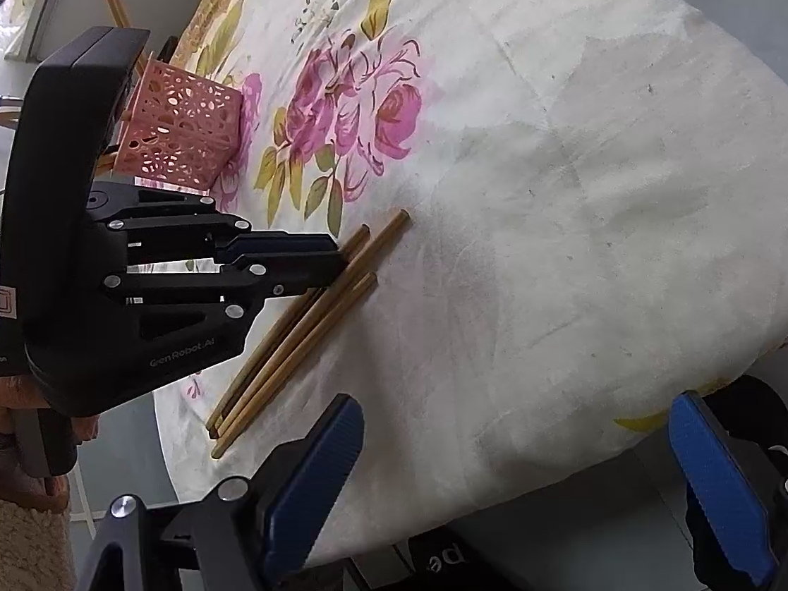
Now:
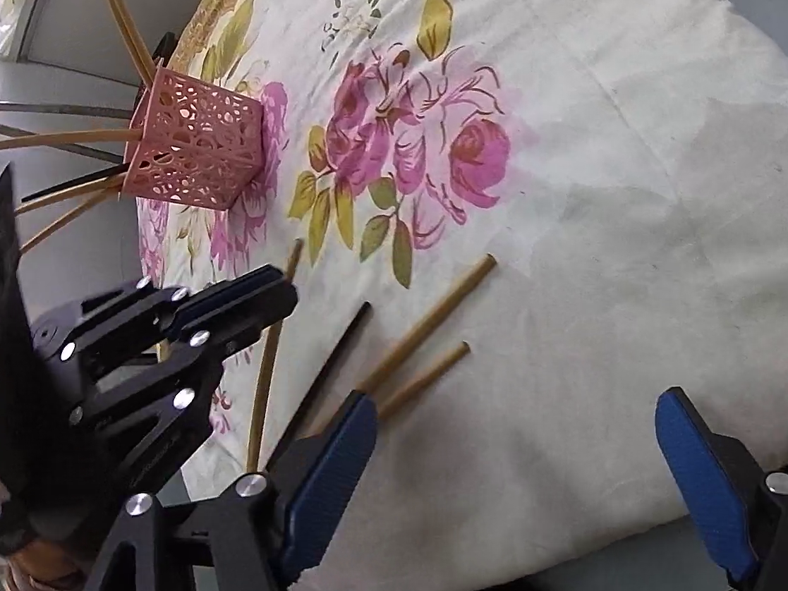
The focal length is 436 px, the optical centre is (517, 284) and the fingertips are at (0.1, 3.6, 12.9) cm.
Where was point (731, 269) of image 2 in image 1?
[600, 188]
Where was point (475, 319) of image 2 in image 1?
[385, 259]
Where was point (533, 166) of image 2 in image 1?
[437, 118]
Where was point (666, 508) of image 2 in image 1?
[553, 444]
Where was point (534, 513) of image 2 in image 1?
[432, 448]
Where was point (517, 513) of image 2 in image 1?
[418, 448]
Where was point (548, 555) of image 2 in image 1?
[448, 495]
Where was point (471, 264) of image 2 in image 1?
[385, 209]
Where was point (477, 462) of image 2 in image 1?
[383, 397]
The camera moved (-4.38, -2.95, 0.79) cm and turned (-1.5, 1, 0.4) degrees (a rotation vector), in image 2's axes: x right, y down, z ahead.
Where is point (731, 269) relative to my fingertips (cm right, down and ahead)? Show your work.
Same point in image 1: (600, 188)
Lens distortion: too large to triangulate
Estimated depth ≈ 12.7 cm
Right of the camera ≈ 6.8 cm
Down from the camera ≈ -0.5 cm
Offset = (right, down, depth) - fingertips = (6.8, -0.5, 12.7) - (0.1, 3.6, 12.9) = (6.7, -4.1, -0.2) cm
Is that point where the fingertips would close? no
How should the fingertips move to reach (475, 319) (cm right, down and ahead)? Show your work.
Same point in image 1: (385, 259)
Lens distortion: small
Corrected for the turn = (385, 259) rotated by (1.5, -1, -0.4) degrees = (376, 248)
Disparity in x = 376 - 475 = -99 px
Pixels from centre = 376 - 517 = -141 px
Depth = (focal length · move right - pixels from centre · move ahead) / disparity = (436 · (-4.38) - (-141) · 0.79) / (-99) = (-1909.68 - (-111.39)) / (-99) = -1798.29 / (-99) = 18.2 cm
Right of the camera = (x - centre x) · depth / focal length = (475 - 517) · 18.2 / 436 = -1.8 cm
Down from the camera = (y - centre y) · depth / focal length = (319 - 284) · 18.2 / 436 = 1.5 cm
Offset = (right, down, depth) - fingertips = (-1.8, 1.5, 18.2) - (0.1, 3.6, 12.9) = (-1.9, -2.1, 5.3) cm
Is that point where the fingertips would close? no
